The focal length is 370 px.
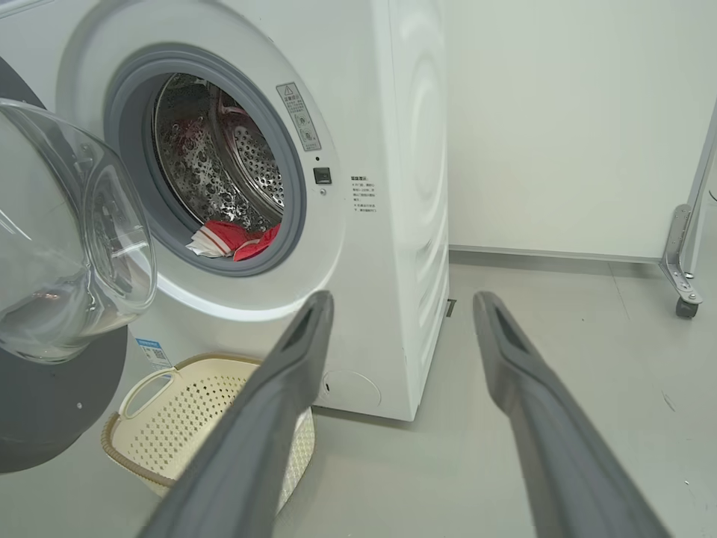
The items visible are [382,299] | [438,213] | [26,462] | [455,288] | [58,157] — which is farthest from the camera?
[455,288]

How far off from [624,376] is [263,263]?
76.2 cm

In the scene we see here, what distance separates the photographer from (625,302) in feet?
3.123

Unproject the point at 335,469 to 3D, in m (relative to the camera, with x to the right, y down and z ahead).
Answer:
(-0.041, 0.352, 0.636)

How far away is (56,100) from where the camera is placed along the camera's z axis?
58.3 centimetres

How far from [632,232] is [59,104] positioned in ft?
4.079

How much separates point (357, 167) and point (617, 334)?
2.571 feet

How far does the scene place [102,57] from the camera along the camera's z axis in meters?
0.536

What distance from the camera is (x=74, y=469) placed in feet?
2.330

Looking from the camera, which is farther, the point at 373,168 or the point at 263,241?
the point at 263,241

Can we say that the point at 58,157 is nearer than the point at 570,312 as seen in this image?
Yes

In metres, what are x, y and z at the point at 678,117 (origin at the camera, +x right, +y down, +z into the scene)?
(0.721, -0.344, 0.797)

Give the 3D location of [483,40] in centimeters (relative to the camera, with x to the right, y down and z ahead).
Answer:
(28.8, -52.5, 87.2)

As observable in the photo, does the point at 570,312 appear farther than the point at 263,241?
Yes

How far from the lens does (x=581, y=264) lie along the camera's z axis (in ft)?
3.756

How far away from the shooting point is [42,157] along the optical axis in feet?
1.365

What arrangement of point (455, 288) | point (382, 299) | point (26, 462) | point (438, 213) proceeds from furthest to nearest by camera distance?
1. point (455, 288)
2. point (438, 213)
3. point (382, 299)
4. point (26, 462)

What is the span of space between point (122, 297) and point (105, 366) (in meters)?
0.108

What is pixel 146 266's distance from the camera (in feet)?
1.598

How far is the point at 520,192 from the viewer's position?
3.325 ft

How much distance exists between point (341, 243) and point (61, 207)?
0.311m

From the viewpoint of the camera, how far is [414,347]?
0.631 m

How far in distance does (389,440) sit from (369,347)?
0.681 feet
